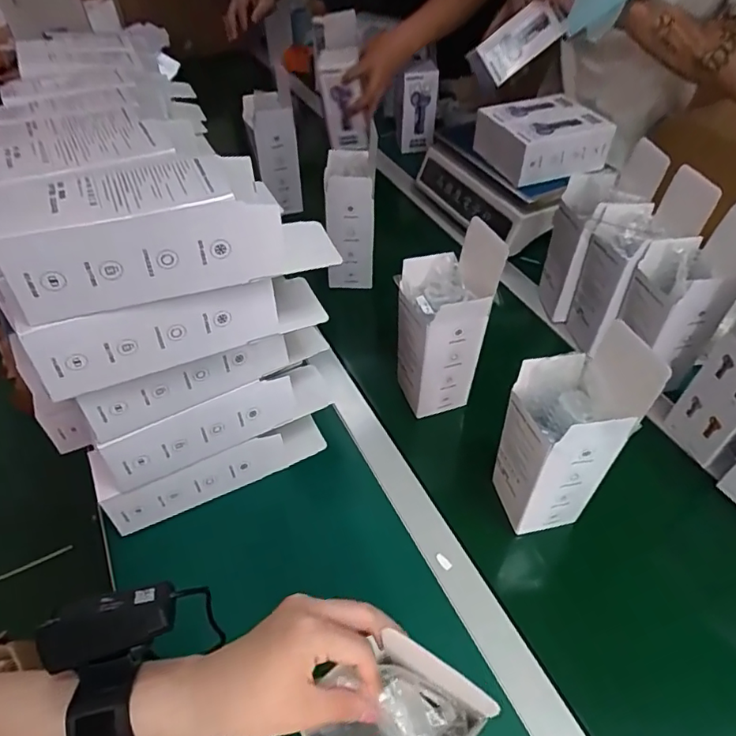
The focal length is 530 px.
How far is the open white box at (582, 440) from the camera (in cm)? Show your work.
Opposite edges: (636, 334), (510, 524)
Physical span ≈ 22.0 cm
Span in the image = √((636 - 510)² + (524 - 334)²) = 228 px
Distance = focal length × physical span / span in the image = 530 × 22.0 / 228 = 51.1 cm
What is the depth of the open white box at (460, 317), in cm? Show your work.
Opposite edges: (473, 217), (417, 419)
Physical span ≈ 24.8 cm
Span in the image = √((473 - 417)² + (419 - 217)²) = 210 px
Distance = focal length × physical span / span in the image = 530 × 24.8 / 210 = 62.6 cm
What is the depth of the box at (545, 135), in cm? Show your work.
Opposite edges: (474, 150), (615, 126)
Physical span ≈ 23.1 cm
Span in the image = √((615 - 474)² + (150 - 126)²) = 143 px
Distance = focal length × physical span / span in the image = 530 × 23.1 / 143 = 85.6 cm
